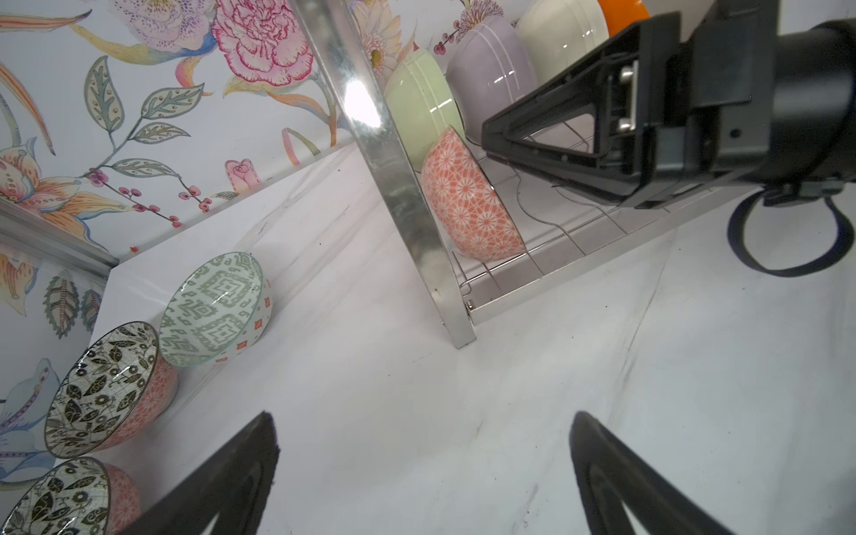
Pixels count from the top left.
How do I get my jaws over to the flowered bowl at pixel x=462, y=197? Need all three directions.
A: left by 2.9 cm, then down by 3.1 cm, then forward by 14.1 cm B: right by 2.9 cm, then down by 3.1 cm, then forward by 14.1 cm C: left by 2.9 cm, then up by 3.1 cm, then forward by 14.1 cm D: right by 2.9 cm, then up by 3.1 cm, then forward by 14.1 cm
Answer: D: right by 2.9 cm, then up by 3.1 cm, then forward by 14.1 cm
Looking at this photo, what's the depth of the patterned bowl at pixel x=215, y=320?
A: 35.1 cm B: 17.8 cm
Answer: A: 35.1 cm
In which lateral direction, left or right, does the patterned bowl at pixel x=215, y=320 sit relative to the gripper?
A: right B: left
Answer: B: left
